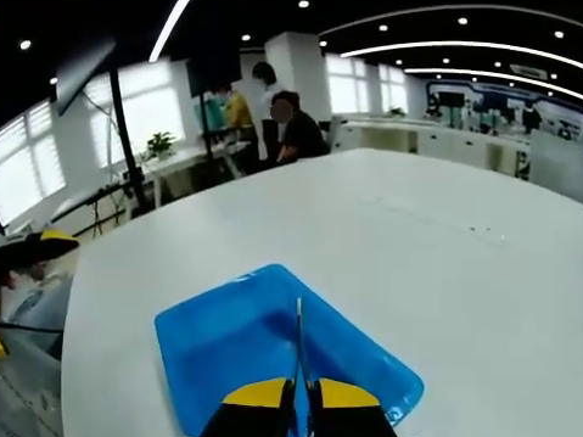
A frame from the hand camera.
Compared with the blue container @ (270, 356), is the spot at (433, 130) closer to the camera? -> no
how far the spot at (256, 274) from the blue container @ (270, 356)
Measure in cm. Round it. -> Close to 7 cm.
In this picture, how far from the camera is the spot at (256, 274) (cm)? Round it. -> Depth: 22 cm.
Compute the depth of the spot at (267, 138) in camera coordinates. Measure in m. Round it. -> The spot at (267, 138) sits about 2.52 m away.
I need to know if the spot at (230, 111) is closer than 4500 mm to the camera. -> yes
